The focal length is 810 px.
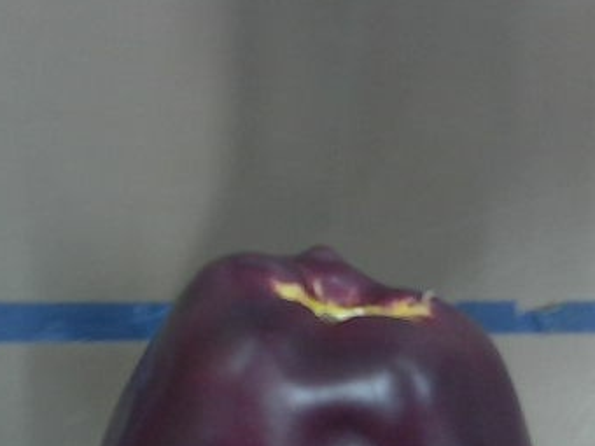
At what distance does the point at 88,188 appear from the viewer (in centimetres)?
18.5

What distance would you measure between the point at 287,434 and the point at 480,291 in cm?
10.3

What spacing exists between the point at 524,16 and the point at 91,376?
14.7 centimetres

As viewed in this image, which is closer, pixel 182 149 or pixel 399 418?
pixel 399 418

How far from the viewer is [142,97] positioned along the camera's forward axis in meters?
0.19

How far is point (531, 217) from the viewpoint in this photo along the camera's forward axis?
23.0 centimetres

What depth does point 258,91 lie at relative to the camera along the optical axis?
19.8 cm

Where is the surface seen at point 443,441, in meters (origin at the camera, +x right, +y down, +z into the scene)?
(0.026, 0.039, 0.146)

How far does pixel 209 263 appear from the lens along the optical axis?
0.18 meters

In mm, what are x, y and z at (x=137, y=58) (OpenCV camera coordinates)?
(-37, -38, 187)

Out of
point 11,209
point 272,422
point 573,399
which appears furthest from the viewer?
point 573,399

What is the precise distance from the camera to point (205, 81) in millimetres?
193

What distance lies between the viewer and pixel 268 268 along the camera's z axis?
0.571 ft

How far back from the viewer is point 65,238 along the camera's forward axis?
0.605 ft

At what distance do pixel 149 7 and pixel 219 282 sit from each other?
0.07 m

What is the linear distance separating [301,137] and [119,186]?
0.155 ft

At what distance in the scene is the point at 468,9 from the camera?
0.710ft

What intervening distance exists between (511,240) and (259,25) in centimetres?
9.2

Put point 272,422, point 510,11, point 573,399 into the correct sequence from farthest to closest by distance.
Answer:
point 573,399 → point 510,11 → point 272,422

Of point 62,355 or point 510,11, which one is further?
point 510,11

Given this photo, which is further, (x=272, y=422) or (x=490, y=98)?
(x=490, y=98)

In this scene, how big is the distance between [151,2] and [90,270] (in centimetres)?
6.4

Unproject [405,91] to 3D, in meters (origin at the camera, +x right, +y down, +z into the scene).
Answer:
(0.028, -0.034, 0.212)
